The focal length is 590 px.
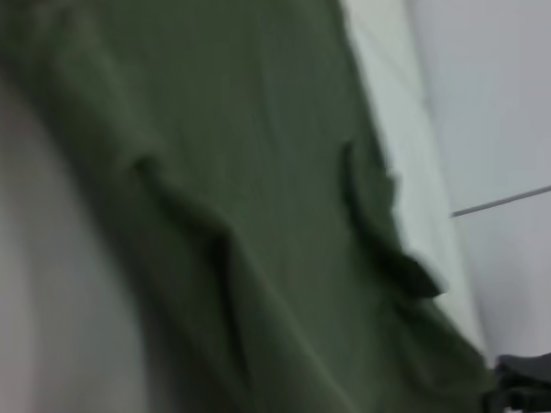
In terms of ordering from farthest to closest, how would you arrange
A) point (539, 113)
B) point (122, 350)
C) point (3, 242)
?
point (539, 113), point (122, 350), point (3, 242)

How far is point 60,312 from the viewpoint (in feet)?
0.695

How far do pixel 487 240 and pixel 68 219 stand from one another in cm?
80.4

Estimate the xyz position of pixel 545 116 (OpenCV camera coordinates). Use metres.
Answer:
(0.400, -0.133, 0.909)

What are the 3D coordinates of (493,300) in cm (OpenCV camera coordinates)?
(32.7, 14.1, 91.0)

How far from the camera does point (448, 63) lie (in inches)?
39.07

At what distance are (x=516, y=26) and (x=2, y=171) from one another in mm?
912

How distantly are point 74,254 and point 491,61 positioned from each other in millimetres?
876

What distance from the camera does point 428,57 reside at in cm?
101.1

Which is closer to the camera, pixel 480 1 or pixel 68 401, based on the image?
pixel 68 401

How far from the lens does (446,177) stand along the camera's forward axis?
38.10 inches

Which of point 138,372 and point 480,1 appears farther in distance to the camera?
point 480,1

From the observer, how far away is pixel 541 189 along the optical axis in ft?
2.956

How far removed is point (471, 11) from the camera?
98.4 cm

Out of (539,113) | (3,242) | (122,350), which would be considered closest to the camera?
(3,242)

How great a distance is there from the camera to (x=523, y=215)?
906mm

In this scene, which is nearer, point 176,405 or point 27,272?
point 27,272

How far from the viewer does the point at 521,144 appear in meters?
0.922

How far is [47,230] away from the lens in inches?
8.58

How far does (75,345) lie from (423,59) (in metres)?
0.912

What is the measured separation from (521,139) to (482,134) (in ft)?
0.187

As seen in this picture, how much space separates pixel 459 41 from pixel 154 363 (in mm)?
884

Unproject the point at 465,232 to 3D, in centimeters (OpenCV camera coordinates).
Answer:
(29.5, 4.1, 94.1)
